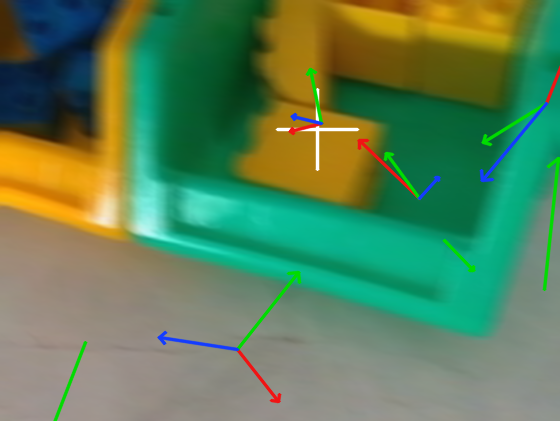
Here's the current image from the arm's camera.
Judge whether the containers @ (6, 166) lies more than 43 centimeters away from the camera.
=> No.
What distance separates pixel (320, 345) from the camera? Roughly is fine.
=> 26 centimeters.
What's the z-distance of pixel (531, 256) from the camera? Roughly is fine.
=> 26 centimeters.
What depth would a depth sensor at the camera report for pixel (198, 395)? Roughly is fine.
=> 25 centimeters.
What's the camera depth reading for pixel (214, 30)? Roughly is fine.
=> 25 centimeters.
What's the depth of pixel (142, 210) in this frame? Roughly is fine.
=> 25 centimeters.
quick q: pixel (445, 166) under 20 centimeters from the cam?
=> No.
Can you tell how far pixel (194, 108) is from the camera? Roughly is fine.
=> 25 centimeters.
